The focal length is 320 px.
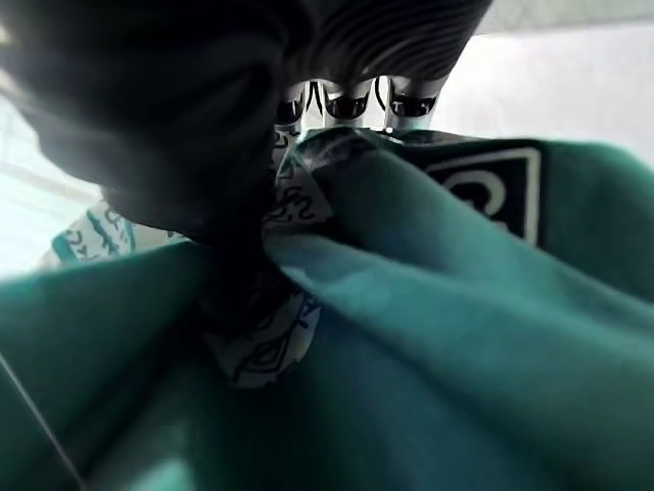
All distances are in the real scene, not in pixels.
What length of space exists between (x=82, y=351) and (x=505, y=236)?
0.263 ft

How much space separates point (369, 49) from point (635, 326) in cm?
8.1

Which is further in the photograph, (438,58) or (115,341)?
(438,58)

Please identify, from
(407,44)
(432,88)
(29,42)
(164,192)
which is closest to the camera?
(29,42)

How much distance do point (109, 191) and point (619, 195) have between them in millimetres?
108

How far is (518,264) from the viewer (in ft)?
0.200

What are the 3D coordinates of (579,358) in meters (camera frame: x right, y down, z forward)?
(0.037, 0.013, 0.044)

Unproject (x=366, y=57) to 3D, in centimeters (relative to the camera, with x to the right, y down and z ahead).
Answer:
(1.5, -5.4, 8.4)

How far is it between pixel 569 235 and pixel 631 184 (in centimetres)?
1.6

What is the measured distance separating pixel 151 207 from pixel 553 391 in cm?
7.6

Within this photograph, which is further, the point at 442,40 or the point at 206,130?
the point at 442,40

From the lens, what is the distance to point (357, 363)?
0.202ft

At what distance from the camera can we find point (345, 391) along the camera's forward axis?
62 millimetres

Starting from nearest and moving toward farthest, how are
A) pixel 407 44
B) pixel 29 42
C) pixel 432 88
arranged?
pixel 29 42 < pixel 407 44 < pixel 432 88

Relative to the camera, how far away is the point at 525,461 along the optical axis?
0.046m

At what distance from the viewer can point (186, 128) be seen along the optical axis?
0.052 m

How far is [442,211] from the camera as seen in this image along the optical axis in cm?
6.9

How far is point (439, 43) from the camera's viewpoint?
0.287 ft

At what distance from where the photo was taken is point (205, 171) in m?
0.061

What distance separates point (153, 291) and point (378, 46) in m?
0.080

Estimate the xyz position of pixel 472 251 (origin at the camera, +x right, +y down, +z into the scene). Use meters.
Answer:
(0.032, -0.002, 0.063)

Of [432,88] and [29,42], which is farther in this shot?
[432,88]

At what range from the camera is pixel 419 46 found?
0.086m
